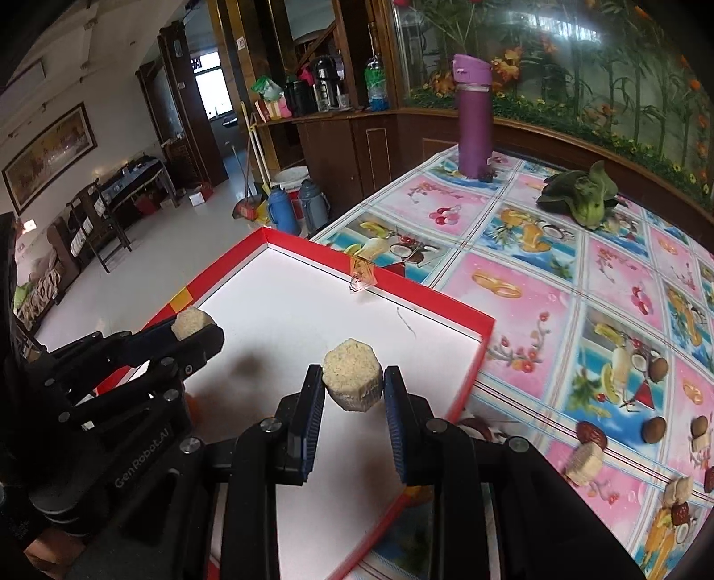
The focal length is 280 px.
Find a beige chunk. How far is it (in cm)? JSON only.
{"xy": [350, 367], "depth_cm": 11.0}
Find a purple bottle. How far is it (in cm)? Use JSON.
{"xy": [477, 138], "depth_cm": 36.1}
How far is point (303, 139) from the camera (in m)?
1.43
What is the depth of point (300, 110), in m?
1.30
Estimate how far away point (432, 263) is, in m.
0.28
